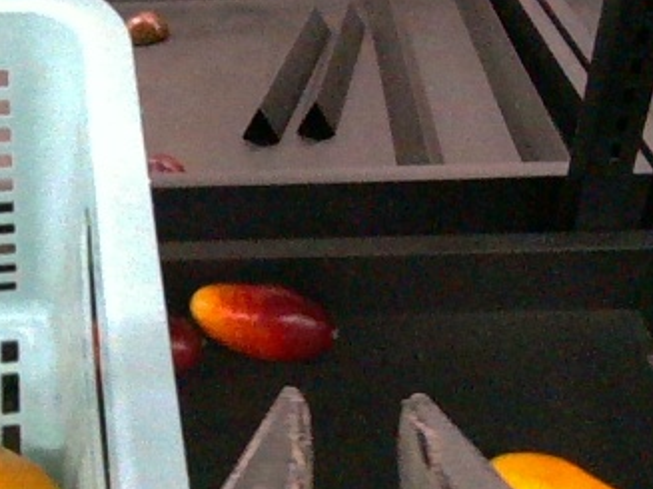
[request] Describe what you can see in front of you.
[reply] A dark surface has some red and orange fruit-like objects on it, and a pale plastic basket stands on the left. Behind it is a grey surface with metal strips and a dark upright post on the right. The tips of your gripper show at the bottom of the view.
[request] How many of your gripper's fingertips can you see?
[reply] Two fingertips.
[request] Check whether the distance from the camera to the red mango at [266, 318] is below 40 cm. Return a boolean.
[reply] False
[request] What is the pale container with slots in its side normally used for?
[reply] It is normally used for holding and carrying things.
